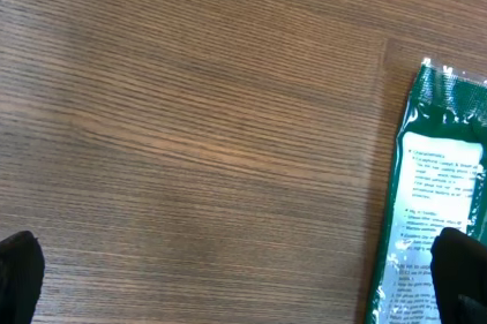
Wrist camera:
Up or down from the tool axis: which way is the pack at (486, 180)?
down

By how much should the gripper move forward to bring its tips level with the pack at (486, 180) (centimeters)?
13.0

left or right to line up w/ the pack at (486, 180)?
right

